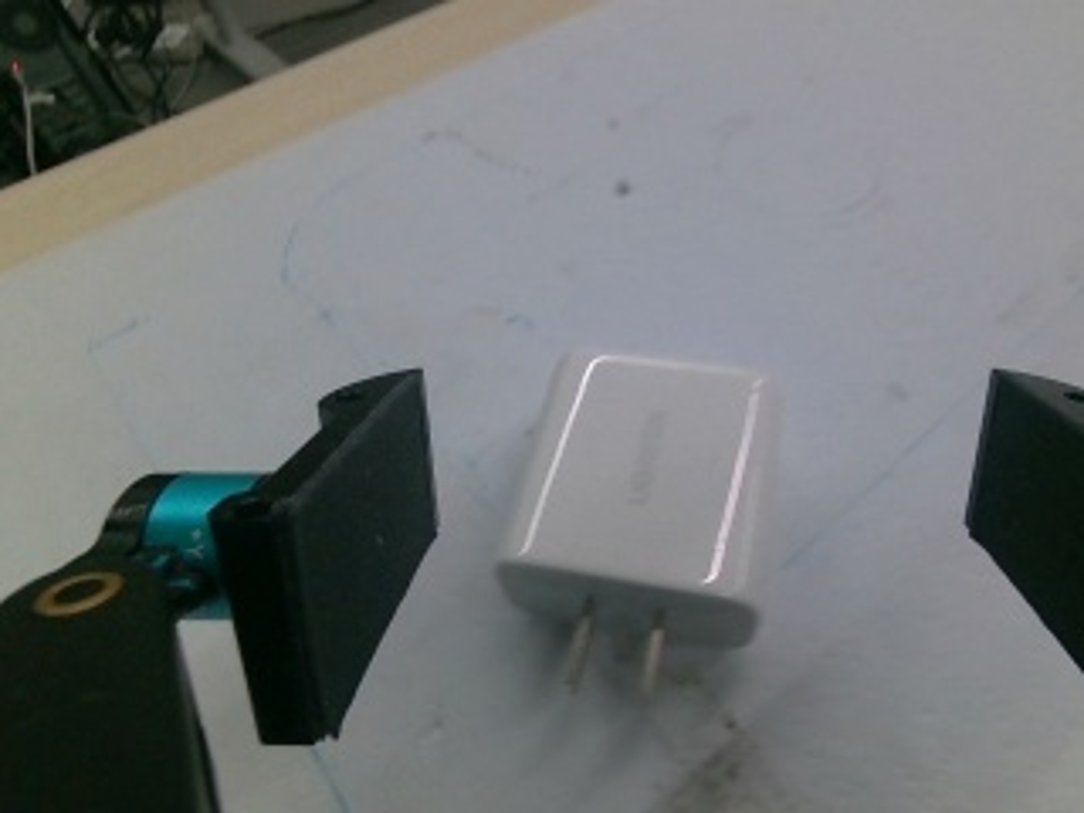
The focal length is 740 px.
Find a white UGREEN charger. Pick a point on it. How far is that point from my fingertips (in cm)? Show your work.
Where the fingertips would meet: at (704, 448), depth ≈ 11.2 cm
White UGREEN charger: at (638, 519), depth ≈ 12.3 cm
Ahead = object depth - fingertip depth = 12.3 - 11.2 = 1.1 cm
Right of the fingertips ≈ -1.0 cm
Down from the fingertips ≈ 1.3 cm
Distance = sqrt(ahead^2 + right^2 + down^2) = sqrt(1.1^2 + (-1.0)^2 + 1.3^2) = 2.0 cm
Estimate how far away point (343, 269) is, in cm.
19.9
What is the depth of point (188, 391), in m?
0.175
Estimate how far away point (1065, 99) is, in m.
0.239
